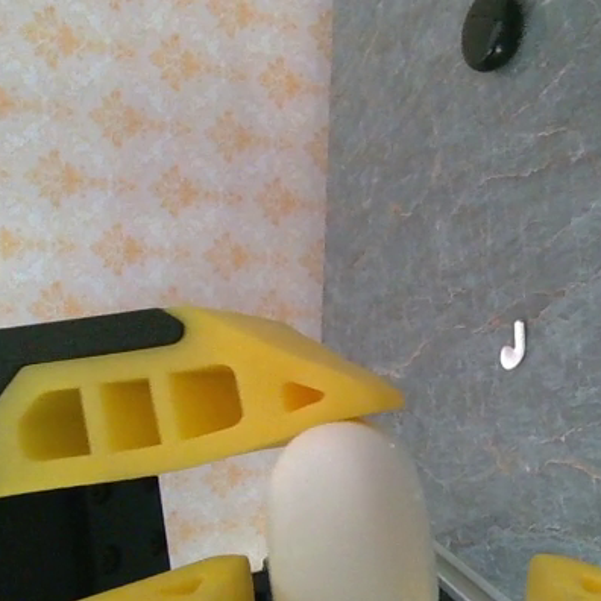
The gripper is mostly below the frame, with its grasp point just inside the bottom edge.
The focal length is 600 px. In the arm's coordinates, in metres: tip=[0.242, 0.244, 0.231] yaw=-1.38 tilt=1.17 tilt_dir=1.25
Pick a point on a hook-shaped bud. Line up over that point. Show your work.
Hook-shaped bud: at (509, 352)
Spot straight below the gripper: (389, 582)
Offset right in the image ~ -0.233 m, ignoring height (the point only appears right of the landing spot because of the viewpoint)
Offset up in the image ~ 0.044 m
Image right, in the arm's axes = (cos(yaw), sin(yaw)) = (cos(-1.38), sin(-1.38)) = (0.190, -0.982)
Image up, in the arm's axes = (-sin(yaw), cos(yaw)) = (0.982, 0.190)
Move = offset right * image right + offset up * image up = -0.233 * (0.190, -0.982) + 0.044 * (0.982, 0.190) = (-0.001, 0.237) m
Target = tip + move = (0.242, 0.244) + (-0.001, 0.237) = (0.241, 0.481) m
Length of the move = sqrt((-0.001)**2 + 0.237**2) = 0.237 m
Lined up before moving (within 0.02 m)? 0.237 >= 0.02, so no
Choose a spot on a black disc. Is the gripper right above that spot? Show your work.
Black disc: at (490, 31)
Spot straight below the gripper: (389, 582)
Offset right in the image ~ -0.225 m, ignoring height (the point only appears right of the landing spot because of the viewpoint)
Offset up in the image ~ 0.250 m
Image right, in the arm's axes = (cos(yaw), sin(yaw)) = (cos(-1.38), sin(-1.38)) = (0.190, -0.982)
Image up, in the arm's axes = (-sin(yaw), cos(yaw)) = (0.982, 0.190)
Move = offset right * image right + offset up * image up = -0.225 * (0.190, -0.982) + 0.250 * (0.982, 0.190) = (0.203, 0.268) m
Target = tip + move = (0.242, 0.244) + (0.203, 0.268) = (0.445, 0.512) m
Length of the move = sqrt(0.203**2 + 0.268**2) = 0.336 m
Lined up (within 0.02 m)? 0.336 >= 0.02, so no
